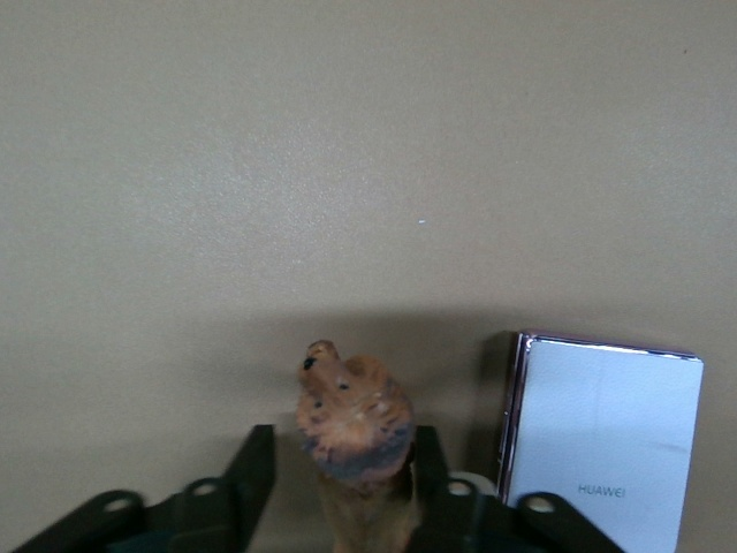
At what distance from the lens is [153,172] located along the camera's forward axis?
0.583ft

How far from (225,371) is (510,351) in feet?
0.385

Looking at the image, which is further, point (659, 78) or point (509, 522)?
point (659, 78)

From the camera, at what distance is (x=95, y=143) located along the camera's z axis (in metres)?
0.176

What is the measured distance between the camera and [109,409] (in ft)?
0.592

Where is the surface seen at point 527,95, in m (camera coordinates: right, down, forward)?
(0.064, -0.077, 0.182)

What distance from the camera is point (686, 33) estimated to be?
0.602 feet

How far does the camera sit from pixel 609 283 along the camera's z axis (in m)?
0.187

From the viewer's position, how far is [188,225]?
0.587ft

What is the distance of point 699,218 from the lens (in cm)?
18.7

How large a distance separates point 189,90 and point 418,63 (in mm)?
93

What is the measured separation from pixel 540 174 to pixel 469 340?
0.075 meters

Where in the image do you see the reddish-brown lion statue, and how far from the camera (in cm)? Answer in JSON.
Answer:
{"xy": [355, 432], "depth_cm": 11.7}

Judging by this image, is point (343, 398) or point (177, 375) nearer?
point (343, 398)

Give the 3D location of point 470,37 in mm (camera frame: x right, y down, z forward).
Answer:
(40, -100, 181)

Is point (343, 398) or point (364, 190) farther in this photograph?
point (364, 190)

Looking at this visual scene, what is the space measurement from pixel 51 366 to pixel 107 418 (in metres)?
0.031

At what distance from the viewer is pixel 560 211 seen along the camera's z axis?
0.605ft
